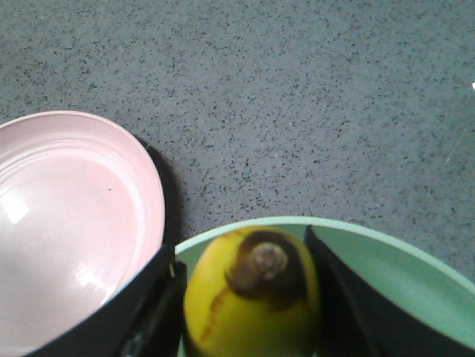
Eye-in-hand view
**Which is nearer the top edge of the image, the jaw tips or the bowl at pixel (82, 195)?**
The bowl at pixel (82, 195) is nearer the top of the image than the jaw tips.

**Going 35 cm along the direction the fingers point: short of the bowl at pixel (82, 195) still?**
Nope.

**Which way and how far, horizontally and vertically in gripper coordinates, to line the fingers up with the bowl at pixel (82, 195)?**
To line the gripper up with the bowl at pixel (82, 195) in its own frame, it should move 12.2 cm to the left and 4.6 cm down.

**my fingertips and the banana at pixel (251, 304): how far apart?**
The banana at pixel (251, 304) lies roughly 4.0 cm from the fingertips.

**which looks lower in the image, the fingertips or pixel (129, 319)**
In the image, pixel (129, 319) appears lower than the fingertips.

